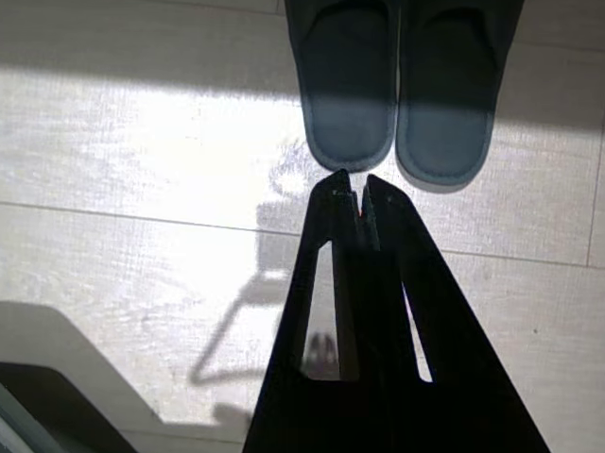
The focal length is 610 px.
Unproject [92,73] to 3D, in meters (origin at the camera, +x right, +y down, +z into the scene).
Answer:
(-0.188, -0.138, 0.548)

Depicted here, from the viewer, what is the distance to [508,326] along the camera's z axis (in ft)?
1.823

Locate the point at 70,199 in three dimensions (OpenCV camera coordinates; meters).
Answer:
(-0.208, -0.025, 0.553)

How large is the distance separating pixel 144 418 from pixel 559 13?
20.70 inches

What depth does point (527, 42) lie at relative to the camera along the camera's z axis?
1.784ft

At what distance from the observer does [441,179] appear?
20.61 inches

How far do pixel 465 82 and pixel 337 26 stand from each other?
4.78 inches

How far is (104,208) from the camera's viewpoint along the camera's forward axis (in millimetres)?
554

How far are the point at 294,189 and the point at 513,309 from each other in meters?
0.228

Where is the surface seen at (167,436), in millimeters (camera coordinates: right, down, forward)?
(-122, 192, 563)

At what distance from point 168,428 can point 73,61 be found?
0.343 meters

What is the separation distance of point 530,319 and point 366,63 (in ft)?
0.902

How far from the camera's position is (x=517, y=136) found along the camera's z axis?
0.548m

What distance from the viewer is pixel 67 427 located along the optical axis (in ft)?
1.836

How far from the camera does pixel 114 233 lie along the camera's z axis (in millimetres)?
555

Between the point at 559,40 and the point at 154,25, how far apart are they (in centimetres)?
36.4

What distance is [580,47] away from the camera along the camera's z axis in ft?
1.783

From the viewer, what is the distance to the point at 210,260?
556 mm
